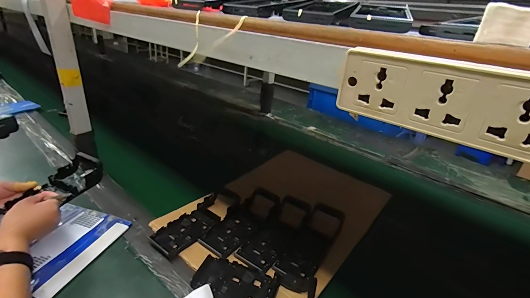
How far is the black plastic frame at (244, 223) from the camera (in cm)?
65.1
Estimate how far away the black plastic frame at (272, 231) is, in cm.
63.6
